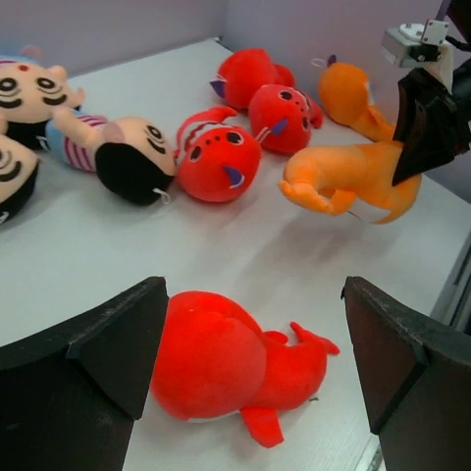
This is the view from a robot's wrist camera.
<question>After a vertical flip (top swapped with bottom), which half of the image would the orange toy @ x=352, y=176 be in, right or left?</question>
<answer>right</answer>
<question>Which side of the bright red toy @ x=218, y=152, right or left from the camera's view, is farther from the orange toy @ x=352, y=176 for a hand to reach in?</question>
<answer>left</answer>
<question>If the next step is grabbing the bright red toy @ x=218, y=152, which way, left or right in the camera image, should the gripper head?</question>
<answer>left</answer>
